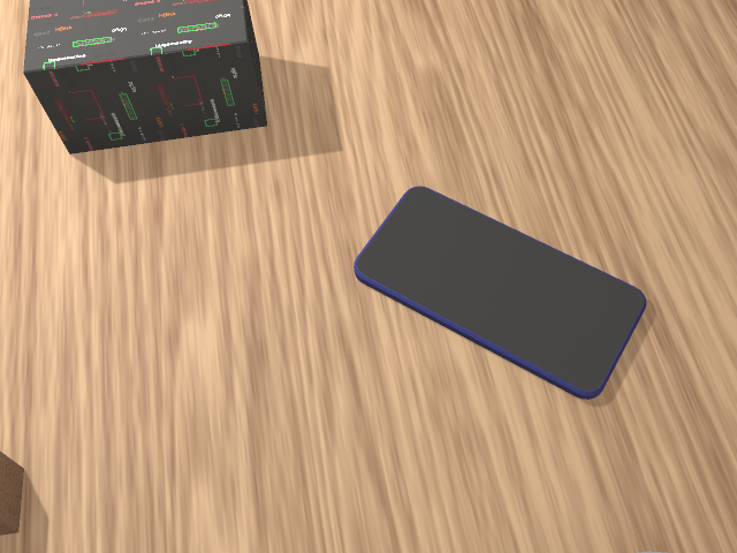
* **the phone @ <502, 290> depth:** 454 mm
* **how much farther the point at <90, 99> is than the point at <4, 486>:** 94 mm
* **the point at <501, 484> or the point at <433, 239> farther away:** the point at <433, 239>
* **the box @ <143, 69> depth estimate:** 477 mm
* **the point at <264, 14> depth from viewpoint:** 589 mm
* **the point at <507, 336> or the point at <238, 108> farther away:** the point at <238, 108>
